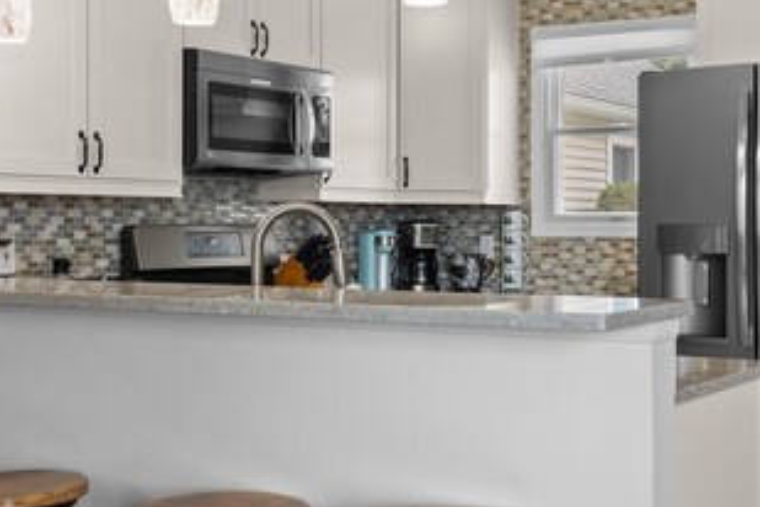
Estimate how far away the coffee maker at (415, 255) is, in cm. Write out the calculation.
Endpoints: (417, 219), (418, 290)
True size ≈ 31.4 cm
Apparent size = √((418 − 417)² + (290 − 219)²) = 71 px
Focal length ≈ 1260 px
Distance = focal length × true size / apparent size = 1260 × 31.4 / 71 = 557.2 cm
